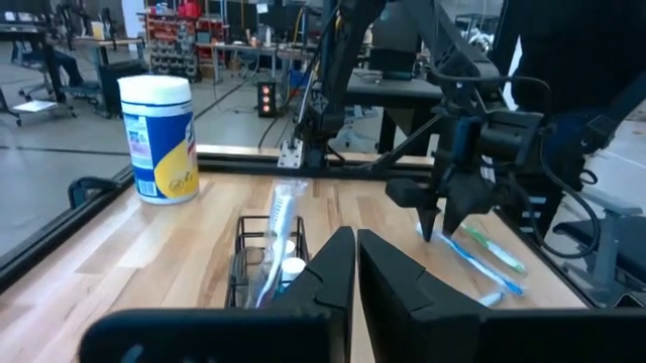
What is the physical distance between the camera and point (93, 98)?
3923 millimetres

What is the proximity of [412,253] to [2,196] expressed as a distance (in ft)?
9.34

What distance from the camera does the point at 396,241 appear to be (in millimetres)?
539

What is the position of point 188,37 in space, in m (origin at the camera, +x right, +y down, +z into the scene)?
(-1.935, -2.068, 4.564)

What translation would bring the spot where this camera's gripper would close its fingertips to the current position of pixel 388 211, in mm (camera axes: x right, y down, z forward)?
(110, 32, 521)

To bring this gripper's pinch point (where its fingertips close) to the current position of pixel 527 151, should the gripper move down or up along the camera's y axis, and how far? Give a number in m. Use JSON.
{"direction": "up", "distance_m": 0.059}

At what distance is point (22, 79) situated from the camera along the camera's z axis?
3918mm

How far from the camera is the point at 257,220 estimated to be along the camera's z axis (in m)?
0.57

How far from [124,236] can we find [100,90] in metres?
4.23

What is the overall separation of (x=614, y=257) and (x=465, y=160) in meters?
1.25

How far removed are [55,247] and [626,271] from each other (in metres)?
1.72

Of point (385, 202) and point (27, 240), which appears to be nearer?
point (27, 240)

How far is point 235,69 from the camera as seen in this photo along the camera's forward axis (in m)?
4.91

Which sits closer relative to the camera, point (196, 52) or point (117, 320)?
point (117, 320)

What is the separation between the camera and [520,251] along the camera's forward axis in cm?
53.6

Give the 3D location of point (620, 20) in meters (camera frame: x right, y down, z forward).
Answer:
(0.586, -0.327, 0.646)

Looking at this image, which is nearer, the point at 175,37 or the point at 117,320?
the point at 117,320

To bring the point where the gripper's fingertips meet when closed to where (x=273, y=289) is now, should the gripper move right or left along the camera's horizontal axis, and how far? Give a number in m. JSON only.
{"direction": "left", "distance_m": 0.056}

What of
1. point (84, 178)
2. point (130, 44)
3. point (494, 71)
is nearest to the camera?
point (494, 71)

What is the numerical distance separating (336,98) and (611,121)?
1.990ft

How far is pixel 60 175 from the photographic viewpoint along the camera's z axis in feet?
8.19

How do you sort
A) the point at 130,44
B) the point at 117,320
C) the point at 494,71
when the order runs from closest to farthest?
1. the point at 117,320
2. the point at 494,71
3. the point at 130,44

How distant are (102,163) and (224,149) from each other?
98.77 inches

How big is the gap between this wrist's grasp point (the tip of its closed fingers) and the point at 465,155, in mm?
387

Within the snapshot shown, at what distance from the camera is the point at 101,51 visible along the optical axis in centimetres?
385.8

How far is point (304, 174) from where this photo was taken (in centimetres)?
74.4

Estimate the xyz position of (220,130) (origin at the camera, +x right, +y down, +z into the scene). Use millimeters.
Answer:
(-1139, -586, 3532)
